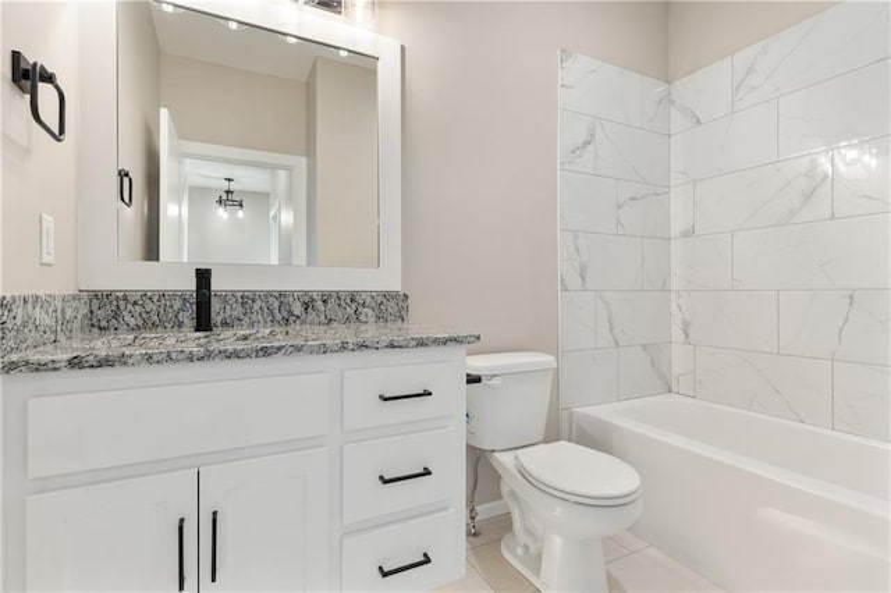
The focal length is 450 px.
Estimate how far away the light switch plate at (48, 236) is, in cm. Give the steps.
Edge pixels: (47, 214), (47, 265)
Real size ≈ 11.9 cm
Apparent size = 265 - 214 = 51 px
Distance from the camera = focal length · real size / apparent size = 450 · 11.9 / 51 = 105.0 cm
